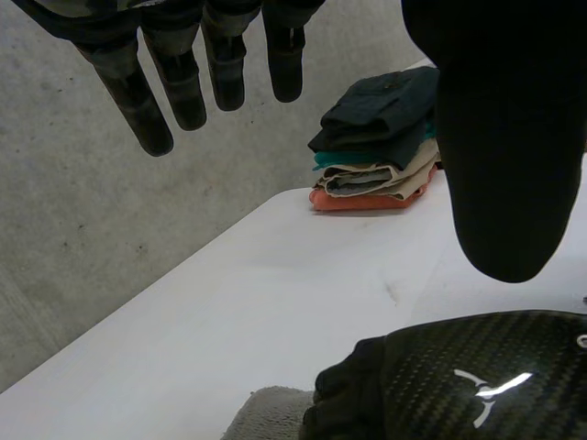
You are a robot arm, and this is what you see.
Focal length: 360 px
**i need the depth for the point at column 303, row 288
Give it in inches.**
approximately 20.3in

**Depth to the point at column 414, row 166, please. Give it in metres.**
approximately 0.617m

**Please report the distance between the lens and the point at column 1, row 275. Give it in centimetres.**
approximately 55.0cm

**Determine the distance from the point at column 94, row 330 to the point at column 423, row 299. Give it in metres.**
approximately 0.555m

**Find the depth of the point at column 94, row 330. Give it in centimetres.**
approximately 63.0cm

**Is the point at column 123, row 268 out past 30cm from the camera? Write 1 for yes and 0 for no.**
1

